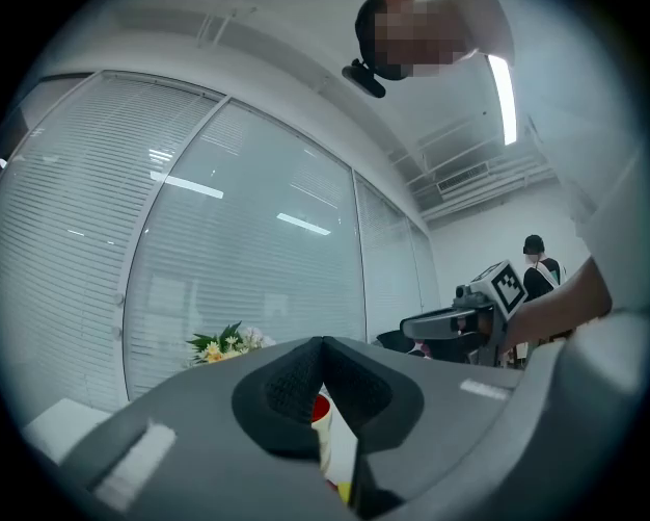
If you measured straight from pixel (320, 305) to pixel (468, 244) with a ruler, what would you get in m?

about 2.93m

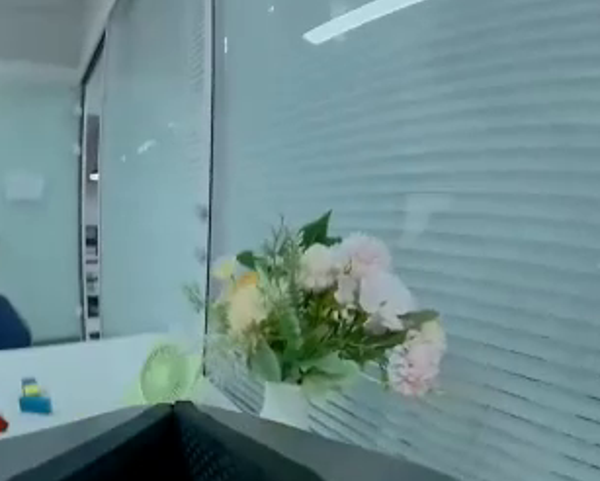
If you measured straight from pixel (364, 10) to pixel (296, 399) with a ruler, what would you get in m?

about 0.51m

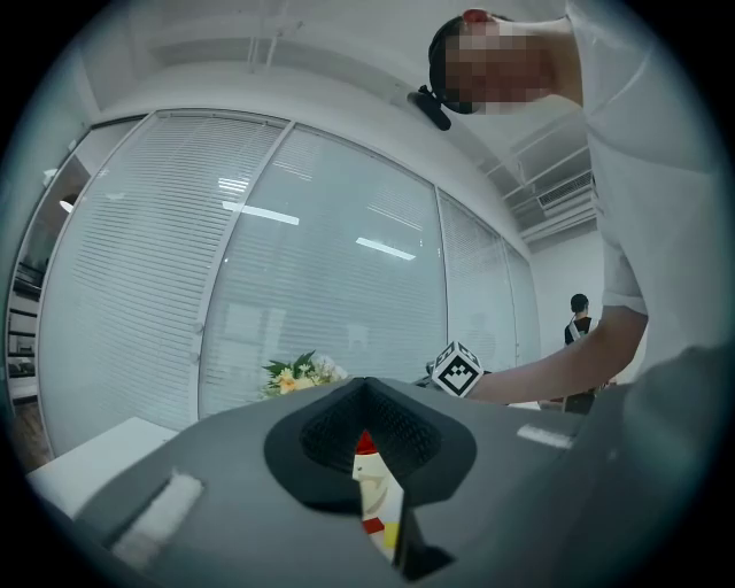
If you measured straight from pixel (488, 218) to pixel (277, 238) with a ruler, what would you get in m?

about 1.99m

